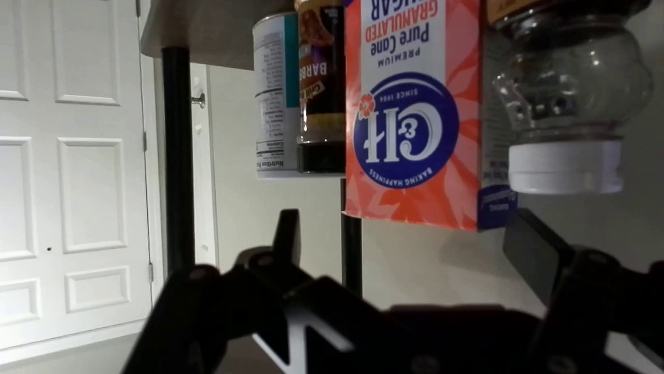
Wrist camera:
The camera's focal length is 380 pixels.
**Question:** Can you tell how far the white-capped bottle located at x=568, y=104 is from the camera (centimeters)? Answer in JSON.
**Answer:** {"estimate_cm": 13.7}

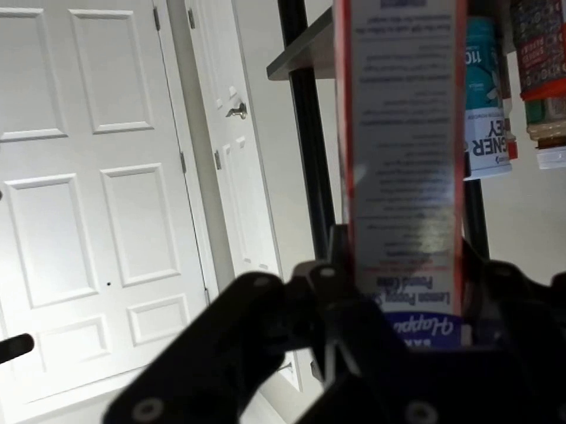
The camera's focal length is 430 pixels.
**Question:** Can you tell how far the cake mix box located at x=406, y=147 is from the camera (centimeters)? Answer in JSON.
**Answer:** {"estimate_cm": 13.2}

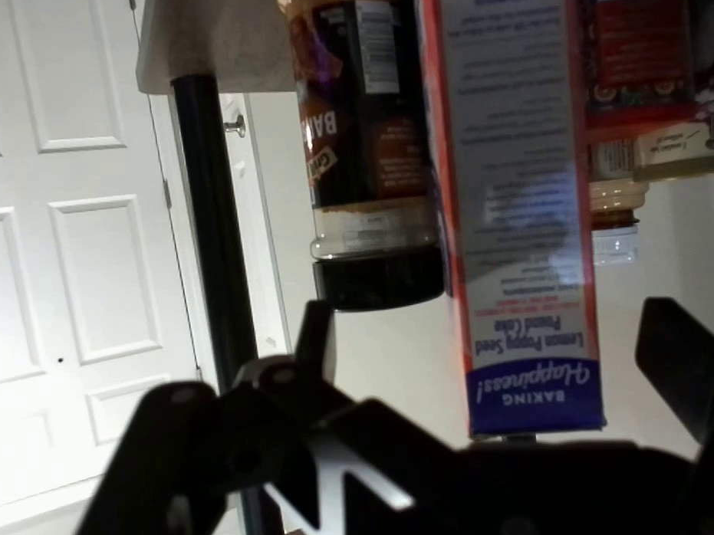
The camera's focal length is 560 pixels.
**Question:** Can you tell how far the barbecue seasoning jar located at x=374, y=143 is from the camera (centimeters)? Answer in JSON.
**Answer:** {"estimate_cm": 21.4}

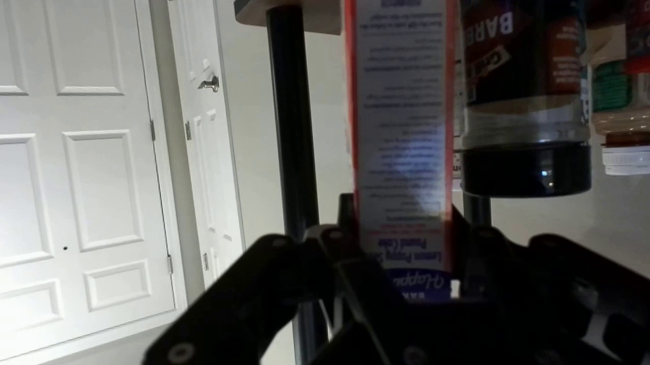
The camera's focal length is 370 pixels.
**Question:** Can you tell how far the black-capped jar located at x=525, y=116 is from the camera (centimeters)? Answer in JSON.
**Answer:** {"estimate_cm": 15.9}

